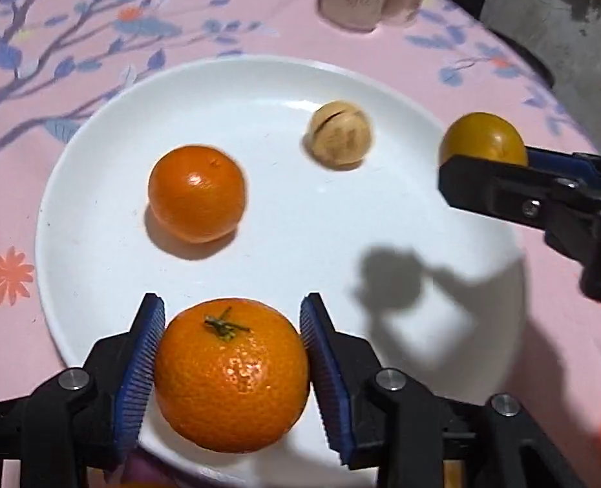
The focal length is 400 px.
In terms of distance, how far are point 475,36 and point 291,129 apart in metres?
0.362

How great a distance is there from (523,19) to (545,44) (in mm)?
143

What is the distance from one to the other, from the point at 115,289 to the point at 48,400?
0.112 meters

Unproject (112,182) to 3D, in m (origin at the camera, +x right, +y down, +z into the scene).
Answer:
(-0.099, -0.032, 0.192)

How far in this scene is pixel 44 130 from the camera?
216 millimetres

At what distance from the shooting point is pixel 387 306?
0.206 m

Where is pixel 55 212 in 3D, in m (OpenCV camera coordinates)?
(-0.111, -0.013, 0.156)

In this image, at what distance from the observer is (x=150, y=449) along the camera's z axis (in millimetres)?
117

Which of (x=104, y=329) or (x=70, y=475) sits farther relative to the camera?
(x=104, y=329)

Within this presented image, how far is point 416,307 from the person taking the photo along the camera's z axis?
20.9cm

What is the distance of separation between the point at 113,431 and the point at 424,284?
18.7 cm

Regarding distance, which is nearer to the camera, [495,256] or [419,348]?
[419,348]

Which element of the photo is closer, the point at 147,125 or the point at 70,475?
the point at 70,475

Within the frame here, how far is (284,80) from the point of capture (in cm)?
25.9

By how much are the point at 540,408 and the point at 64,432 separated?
246mm

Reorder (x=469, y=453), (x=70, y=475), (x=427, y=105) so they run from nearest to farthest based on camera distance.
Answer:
1. (x=70, y=475)
2. (x=469, y=453)
3. (x=427, y=105)

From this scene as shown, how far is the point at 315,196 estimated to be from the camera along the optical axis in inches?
9.21

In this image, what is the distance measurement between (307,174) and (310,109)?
5.5 centimetres

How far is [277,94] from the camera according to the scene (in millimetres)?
259

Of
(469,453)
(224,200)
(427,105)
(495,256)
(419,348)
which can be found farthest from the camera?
(427,105)

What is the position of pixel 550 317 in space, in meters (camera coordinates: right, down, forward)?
(0.175, 0.054, 0.233)

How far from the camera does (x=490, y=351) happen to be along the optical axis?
0.603 ft

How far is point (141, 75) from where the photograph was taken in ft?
0.888
